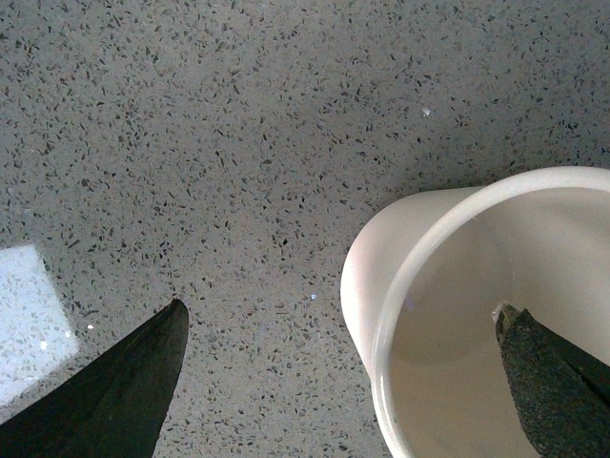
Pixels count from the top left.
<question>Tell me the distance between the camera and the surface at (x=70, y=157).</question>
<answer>162 millimetres</answer>
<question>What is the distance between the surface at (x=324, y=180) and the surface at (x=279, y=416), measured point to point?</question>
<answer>110 millimetres</answer>
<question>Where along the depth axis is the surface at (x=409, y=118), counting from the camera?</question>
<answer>169 millimetres</answer>
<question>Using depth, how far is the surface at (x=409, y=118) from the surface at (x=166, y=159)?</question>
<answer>108 millimetres</answer>
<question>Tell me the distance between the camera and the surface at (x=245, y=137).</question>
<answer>165 millimetres</answer>
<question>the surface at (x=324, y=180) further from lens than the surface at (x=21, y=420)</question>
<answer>yes</answer>
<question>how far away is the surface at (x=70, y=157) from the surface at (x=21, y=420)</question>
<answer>131 millimetres</answer>
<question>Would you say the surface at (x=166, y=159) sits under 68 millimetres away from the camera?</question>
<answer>no</answer>
